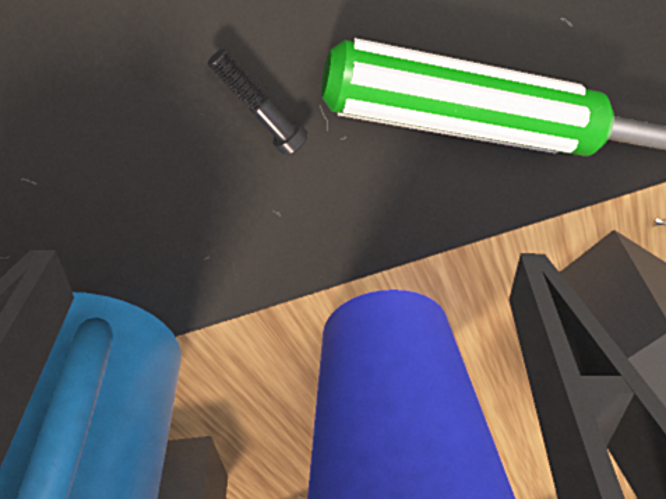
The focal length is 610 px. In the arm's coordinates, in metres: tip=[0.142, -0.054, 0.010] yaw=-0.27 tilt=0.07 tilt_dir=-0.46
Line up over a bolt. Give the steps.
Bolt: pixel (259, 104)
Where the gripper would land: (293, 87)
Gap right in the picture ≈ -0.008 m
Gap up in the picture ≈ 0.000 m
Picture right, in the arm's axes = (cos(yaw), sin(yaw)) = (cos(-0.27), sin(-0.27)) = (0.964, -0.267)
Picture up, in the arm's axes = (-sin(yaw), cos(yaw)) = (0.267, 0.964)
Move = gap right · picture right + gap up · picture up = -0.008 · (0.964, -0.267) + 0.000 · (0.267, 0.964) = (-0.008, 0.002) m
Goal = tip + move = (0.142, -0.054) + (-0.008, 0.002) = (0.134, -0.052) m
Length of the move = √((-0.008)² + 0.002²) = 0.008 m
Lined up before moving (within 0.02 m)? 0.008 < 0.02, so yes
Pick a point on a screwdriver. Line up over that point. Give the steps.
Screwdriver: pixel (499, 105)
Where the gripper would land: (293, 87)
Gap right in the picture ≈ 0.051 m
Gap up in the picture ≈ 0.004 m
Picture right, in the arm's axes = (cos(yaw), sin(yaw)) = (cos(-0.27), sin(-0.27)) = (0.964, -0.267)
Picture up, in the arm's axes = (-sin(yaw), cos(yaw)) = (0.267, 0.964)
Move = gap right · picture right + gap up · picture up = 0.051 · (0.964, -0.267) + 0.004 · (0.267, 0.964) = (0.050, -0.010) m
Goal = tip + move = (0.142, -0.054) + (0.050, -0.010) = (0.192, -0.064) m
Length of the move = √(0.050² + (-0.010)²) = 0.051 m
Lined up before moving (within 0.02 m)? 0.051 ≥ 0.02, so no
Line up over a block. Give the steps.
Block: pixel (658, 323)
Where the gripper would land: (293, 87)
Gap right in the picture ≈ 0.103 m
Gap up in the picture ≈ -0.059 m
Picture right, in the arm's axes = (cos(yaw), sin(yaw)) = (cos(-0.27), sin(-0.27)) = (0.964, -0.267)
Picture up, in the arm's axes = (-sin(yaw), cos(yaw)) = (0.267, 0.964)
Move = gap right · picture right + gap up · picture up = 0.103 · (0.964, -0.267) + (-0.059) · (0.267, 0.964) = (0.084, -0.084) m
Goal = tip + move = (0.142, -0.054) + (0.084, -0.084) = (0.226, -0.138) m
Length of the move = √(0.084² + (-0.084)²) = 0.119 m
Lined up before moving (within 0.02 m)? 0.119 ≥ 0.02, so no
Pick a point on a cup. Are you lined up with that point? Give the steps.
Cup: pixel (404, 447)
Where the gripper would land: (293, 87)
Gap right in the picture ≈ 0.026 m
Gap up in the picture ≈ -0.076 m
Picture right, in the arm's axes = (cos(yaw), sin(yaw)) = (cos(-0.27), sin(-0.27)) = (0.964, -0.267)
Picture up, in the arm's axes = (-sin(yaw), cos(yaw)) = (0.267, 0.964)
Move = gap right · picture right + gap up · picture up = 0.026 · (0.964, -0.267) + (-0.076) · (0.267, 0.964) = (0.005, -0.080) m
Goal = tip + move = (0.142, -0.054) + (0.005, -0.080) = (0.147, -0.134) m
Length of the move = √(0.005² + (-0.080)²) = 0.080 m
Lined up (within 0.02 m)? 0.080 ≥ 0.02, so no
